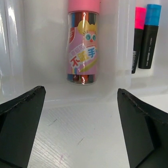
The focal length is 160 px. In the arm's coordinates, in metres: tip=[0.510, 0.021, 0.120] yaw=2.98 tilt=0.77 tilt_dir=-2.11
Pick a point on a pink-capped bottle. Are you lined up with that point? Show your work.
Pink-capped bottle: at (83, 32)
Going straight down, the gripper lands at: (65, 76)
Offset right in the image: about 0.021 m
Offset up in the image: about 0.059 m
Image right, in the arm's axes = (cos(yaw), sin(yaw)) = (cos(2.98), sin(2.98)) = (-0.987, 0.161)
Image up, in the arm's axes = (-sin(yaw), cos(yaw)) = (-0.161, -0.987)
Move = offset right * image right + offset up * image up = 0.021 * (-0.987, 0.161) + 0.059 * (-0.161, -0.987) = (-0.030, -0.055) m
Goal = tip + move = (0.510, 0.021) + (-0.030, -0.055) = (0.480, -0.034) m
Length of the move = sqrt((-0.030)^2 + (-0.055)^2) = 0.063 m
Lined up (within 0.02 m)? 0.063 >= 0.02, so no
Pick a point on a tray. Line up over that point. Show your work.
Tray: at (59, 92)
Going straight down, the gripper lands at: (65, 76)
Offset right in the image: about -0.008 m
Offset up in the image: about -0.023 m
Image right, in the arm's axes = (cos(yaw), sin(yaw)) = (cos(2.98), sin(2.98)) = (-0.987, 0.161)
Image up, in the arm's axes = (-sin(yaw), cos(yaw)) = (-0.161, -0.987)
Move = offset right * image right + offset up * image up = -0.008 * (-0.987, 0.161) + (-0.023) * (-0.161, -0.987) = (0.012, 0.021) m
Goal = tip + move = (0.510, 0.021) + (0.012, 0.021) = (0.522, 0.042) m
Length of the move = sqrt(0.012^2 + 0.021^2) = 0.024 m
Lined up before moving (within 0.02 m)? 0.024 >= 0.02, so no
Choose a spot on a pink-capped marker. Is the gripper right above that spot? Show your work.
Pink-capped marker: at (139, 42)
Going straight down, the gripper lands at: (65, 76)
Offset right in the image: about 0.123 m
Offset up in the image: about 0.048 m
Image right, in the arm's axes = (cos(yaw), sin(yaw)) = (cos(2.98), sin(2.98)) = (-0.987, 0.161)
Image up, in the arm's axes = (-sin(yaw), cos(yaw)) = (-0.161, -0.987)
Move = offset right * image right + offset up * image up = 0.123 * (-0.987, 0.161) + 0.048 * (-0.161, -0.987) = (-0.129, -0.028) m
Goal = tip + move = (0.510, 0.021) + (-0.129, -0.028) = (0.381, -0.007) m
Length of the move = sqrt((-0.129)^2 + (-0.028)^2) = 0.132 m
Lined up (within 0.02 m)? 0.132 >= 0.02, so no
